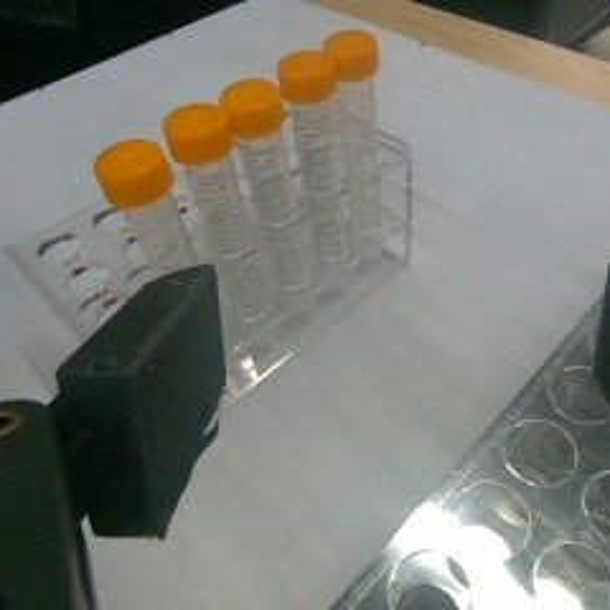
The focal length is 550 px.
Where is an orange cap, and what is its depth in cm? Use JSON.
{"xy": [133, 171], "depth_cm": 16.1}
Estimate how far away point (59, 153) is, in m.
0.386
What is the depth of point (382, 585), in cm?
12.8
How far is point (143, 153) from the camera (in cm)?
16.5
